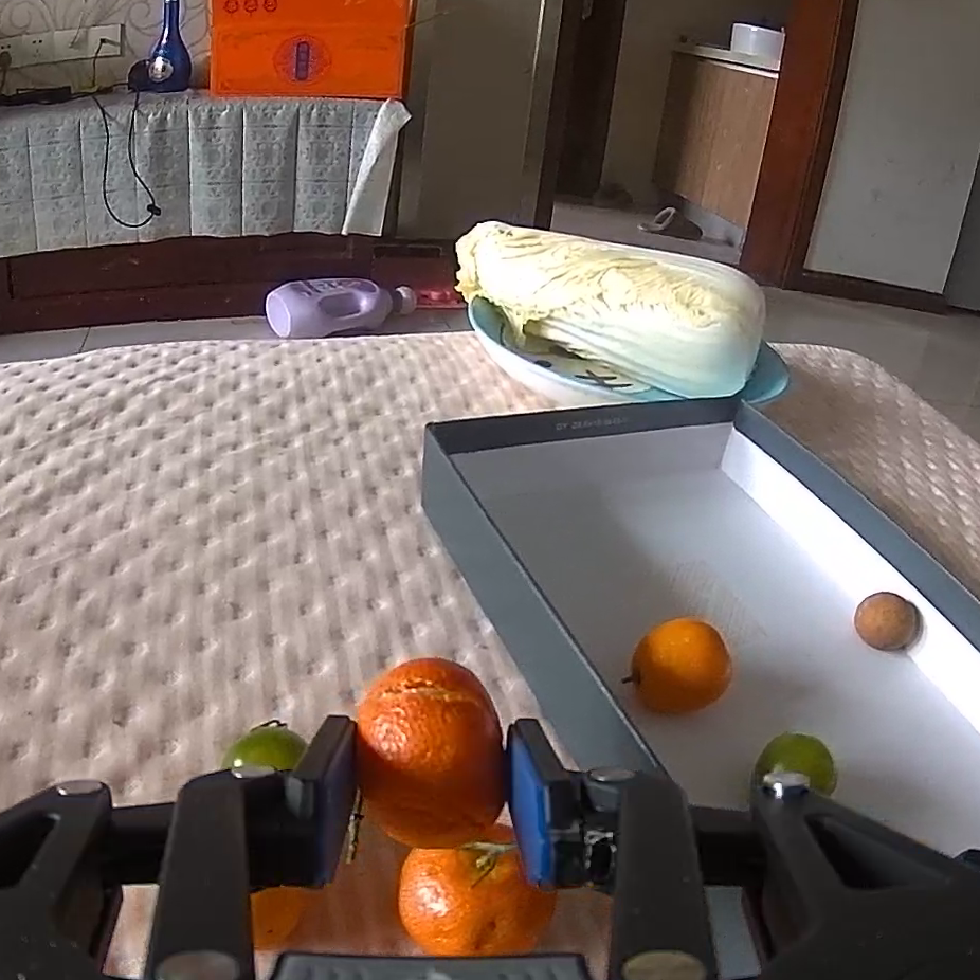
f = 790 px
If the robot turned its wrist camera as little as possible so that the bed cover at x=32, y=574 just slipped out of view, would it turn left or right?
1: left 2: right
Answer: 2
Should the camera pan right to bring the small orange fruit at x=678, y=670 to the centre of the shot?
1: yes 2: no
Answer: 1
